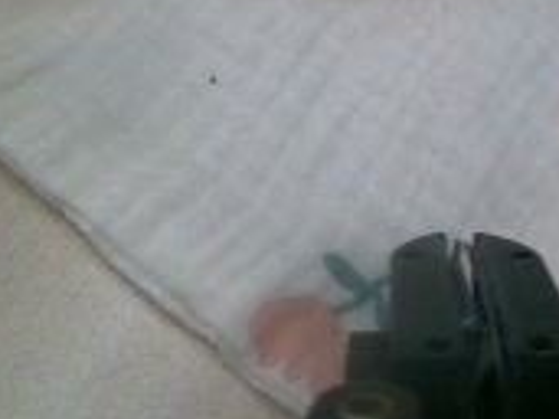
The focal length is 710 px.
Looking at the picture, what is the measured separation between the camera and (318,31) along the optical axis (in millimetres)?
130

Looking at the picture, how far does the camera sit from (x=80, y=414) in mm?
106

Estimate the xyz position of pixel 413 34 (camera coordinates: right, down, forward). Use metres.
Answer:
(0.025, -0.033, 0.132)

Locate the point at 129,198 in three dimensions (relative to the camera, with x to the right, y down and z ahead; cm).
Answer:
(-2.0, -0.1, 10.0)

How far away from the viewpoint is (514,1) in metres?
0.141

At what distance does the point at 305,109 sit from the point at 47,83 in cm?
3.8

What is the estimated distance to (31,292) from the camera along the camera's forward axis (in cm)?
11.3

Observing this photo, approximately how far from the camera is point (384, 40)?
0.130 meters

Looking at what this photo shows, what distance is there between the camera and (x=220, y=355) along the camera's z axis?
9.2 centimetres

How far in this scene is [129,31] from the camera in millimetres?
120

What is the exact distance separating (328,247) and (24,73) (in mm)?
50

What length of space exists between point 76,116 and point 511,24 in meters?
0.083

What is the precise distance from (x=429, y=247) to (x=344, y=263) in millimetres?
12

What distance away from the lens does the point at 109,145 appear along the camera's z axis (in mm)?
104

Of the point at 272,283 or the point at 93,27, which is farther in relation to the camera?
the point at 93,27

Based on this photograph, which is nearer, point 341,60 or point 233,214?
point 233,214

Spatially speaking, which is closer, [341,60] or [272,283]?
[272,283]

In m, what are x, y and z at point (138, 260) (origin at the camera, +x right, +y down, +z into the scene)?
(-0.018, 0.007, 0.097)

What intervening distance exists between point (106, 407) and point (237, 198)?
0.036m

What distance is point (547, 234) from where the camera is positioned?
107 mm

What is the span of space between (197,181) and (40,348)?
0.034 m
